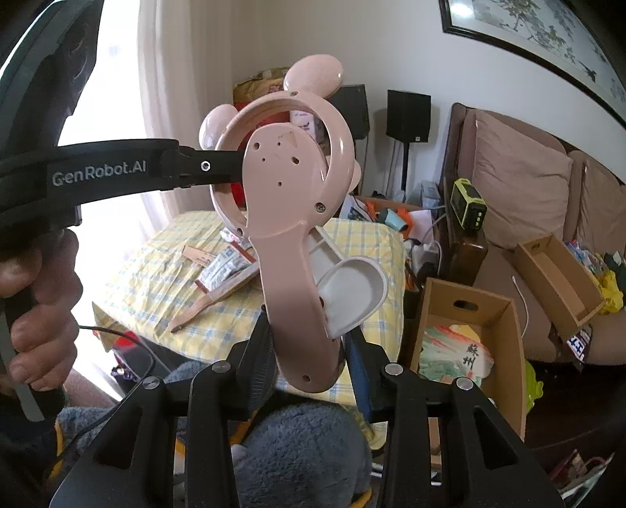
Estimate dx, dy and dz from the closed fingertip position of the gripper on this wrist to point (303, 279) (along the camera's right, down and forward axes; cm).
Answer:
(-0.3, -2.8, -2.9)

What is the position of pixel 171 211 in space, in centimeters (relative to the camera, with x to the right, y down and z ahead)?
(-42.1, -14.7, 65.8)

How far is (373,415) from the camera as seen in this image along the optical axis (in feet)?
0.203

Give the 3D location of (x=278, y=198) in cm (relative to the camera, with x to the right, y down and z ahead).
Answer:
(-1.2, -2.5, 9.7)

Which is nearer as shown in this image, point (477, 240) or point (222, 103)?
point (477, 240)

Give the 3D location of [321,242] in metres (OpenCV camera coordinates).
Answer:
(0.006, -0.007, 0.104)

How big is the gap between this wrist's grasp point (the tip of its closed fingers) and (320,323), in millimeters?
31

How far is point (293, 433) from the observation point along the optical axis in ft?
0.621

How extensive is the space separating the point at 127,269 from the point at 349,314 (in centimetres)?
57.0

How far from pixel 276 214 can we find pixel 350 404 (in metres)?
0.230

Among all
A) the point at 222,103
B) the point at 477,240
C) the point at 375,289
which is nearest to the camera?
the point at 375,289

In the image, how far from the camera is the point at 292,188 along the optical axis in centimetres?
9.5

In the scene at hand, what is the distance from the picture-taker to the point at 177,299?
1.203 feet

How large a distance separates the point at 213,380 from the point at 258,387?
1.7cm

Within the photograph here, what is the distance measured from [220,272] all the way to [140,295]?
0.185 metres

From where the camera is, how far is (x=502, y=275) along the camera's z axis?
591 millimetres

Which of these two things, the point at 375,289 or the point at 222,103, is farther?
the point at 222,103

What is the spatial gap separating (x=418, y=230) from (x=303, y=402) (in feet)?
2.451

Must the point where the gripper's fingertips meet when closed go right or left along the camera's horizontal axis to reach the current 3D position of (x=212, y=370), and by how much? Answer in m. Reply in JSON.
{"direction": "left", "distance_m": 0.034}

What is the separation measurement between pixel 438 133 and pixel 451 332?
953 millimetres

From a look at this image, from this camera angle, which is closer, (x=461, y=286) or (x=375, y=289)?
(x=375, y=289)

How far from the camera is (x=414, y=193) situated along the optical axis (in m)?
1.147

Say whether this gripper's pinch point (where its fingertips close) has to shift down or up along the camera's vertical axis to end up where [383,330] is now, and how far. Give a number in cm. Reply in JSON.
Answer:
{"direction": "down", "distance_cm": 6.0}

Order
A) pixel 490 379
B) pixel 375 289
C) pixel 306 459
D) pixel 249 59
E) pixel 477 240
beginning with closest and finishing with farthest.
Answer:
pixel 375 289 < pixel 306 459 < pixel 490 379 < pixel 477 240 < pixel 249 59

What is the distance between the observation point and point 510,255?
0.656 m

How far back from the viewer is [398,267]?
1.359ft

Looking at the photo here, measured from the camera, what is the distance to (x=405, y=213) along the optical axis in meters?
0.849
